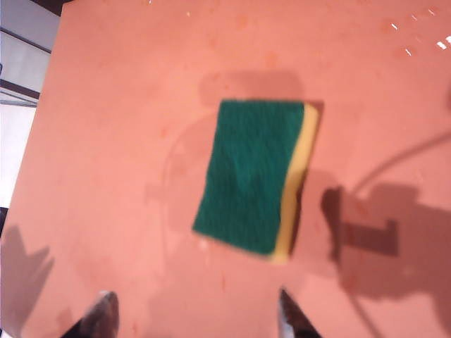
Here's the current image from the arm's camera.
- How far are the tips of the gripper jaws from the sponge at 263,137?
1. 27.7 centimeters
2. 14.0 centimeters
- 2
